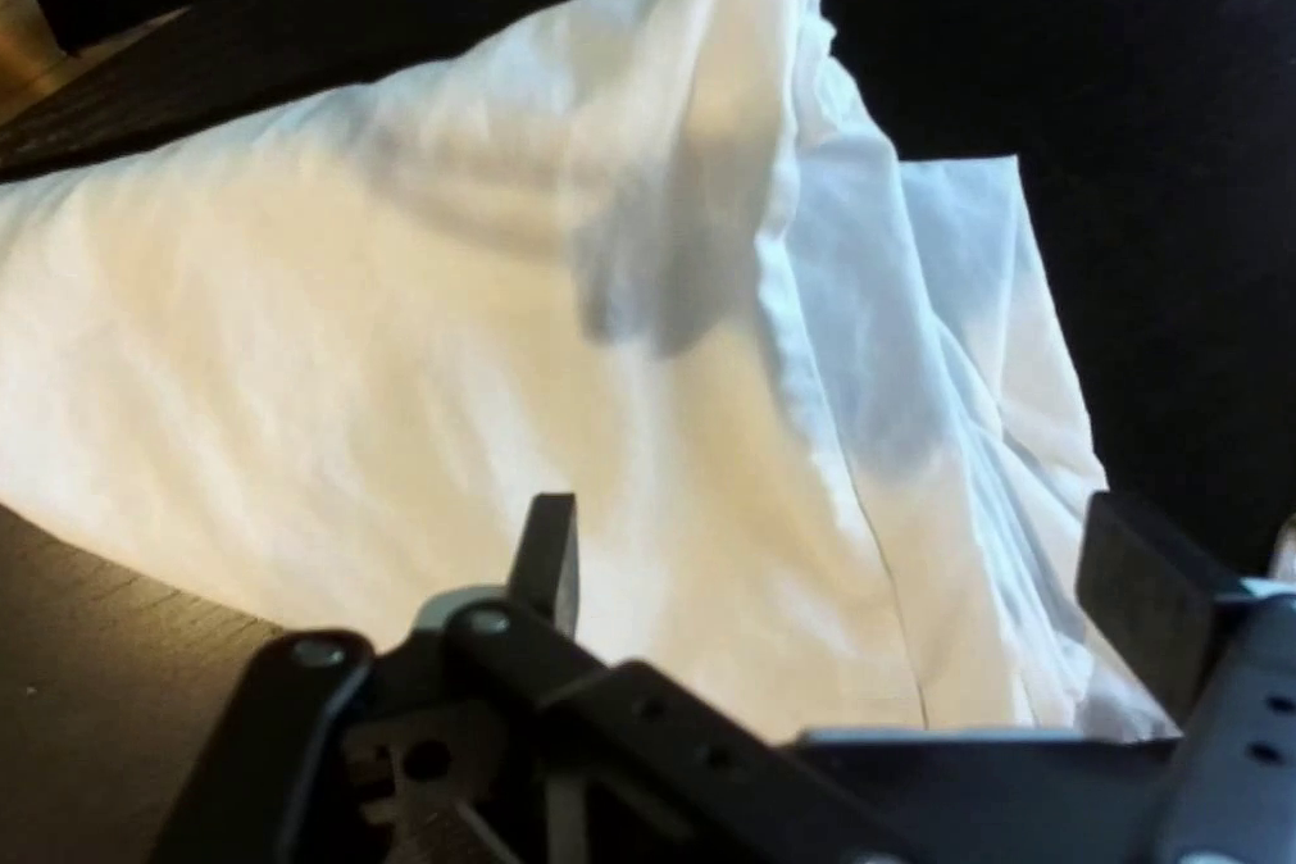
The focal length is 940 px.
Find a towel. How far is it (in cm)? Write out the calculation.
Pixel: (409, 364)
Edge pixels: (125, 566), (1052, 306)
Size in the image = sqrt((1052 - 125)**2 + (566 - 306)**2) = 963 px
True size ~ 28.3 cm
Depth = focal length * true size / size in the image = 940 * 28.3 / 963 = 27.6 cm
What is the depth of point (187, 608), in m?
0.29
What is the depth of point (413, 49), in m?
0.26
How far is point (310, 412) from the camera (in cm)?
25.0
